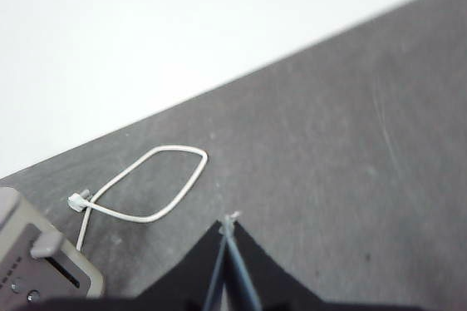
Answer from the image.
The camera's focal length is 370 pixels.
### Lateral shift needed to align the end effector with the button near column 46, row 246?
left by 18.2 centimetres

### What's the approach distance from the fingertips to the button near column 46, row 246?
about 19.8 centimetres

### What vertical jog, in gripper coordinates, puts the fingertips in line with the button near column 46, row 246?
down by 14.5 centimetres

